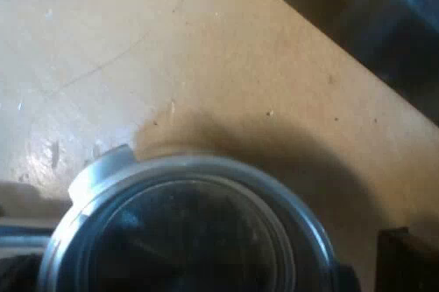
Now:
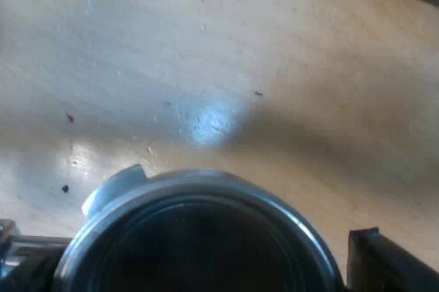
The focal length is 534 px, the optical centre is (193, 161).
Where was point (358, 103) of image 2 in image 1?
out of view
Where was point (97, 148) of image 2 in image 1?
out of view
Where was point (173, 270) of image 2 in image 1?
moved
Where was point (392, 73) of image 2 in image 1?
out of view
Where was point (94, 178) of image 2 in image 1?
out of view
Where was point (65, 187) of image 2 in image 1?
out of view
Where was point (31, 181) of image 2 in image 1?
out of view
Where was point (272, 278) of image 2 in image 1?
moved
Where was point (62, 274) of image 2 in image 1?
on the gripper
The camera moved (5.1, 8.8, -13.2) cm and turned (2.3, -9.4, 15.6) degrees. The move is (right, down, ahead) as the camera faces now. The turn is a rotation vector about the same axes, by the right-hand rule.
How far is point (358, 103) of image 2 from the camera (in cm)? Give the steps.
Match in image 1: out of view, so can't triangulate
Estimated depth ≈ 26.1 cm
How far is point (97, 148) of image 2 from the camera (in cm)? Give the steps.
Match in image 1: out of view, so can't triangulate
Estimated depth ≈ 28.4 cm
